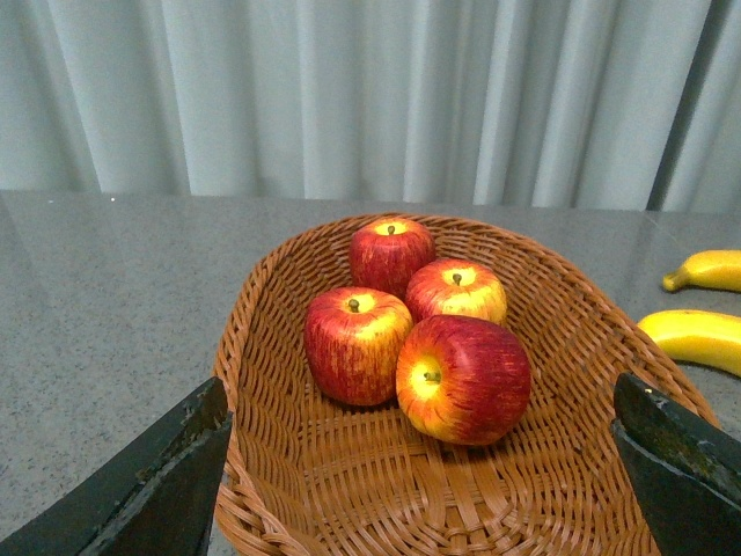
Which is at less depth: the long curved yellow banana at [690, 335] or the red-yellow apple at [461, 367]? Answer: the red-yellow apple
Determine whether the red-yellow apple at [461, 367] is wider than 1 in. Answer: yes
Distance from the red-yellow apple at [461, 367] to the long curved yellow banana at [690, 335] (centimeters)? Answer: 22.1 cm
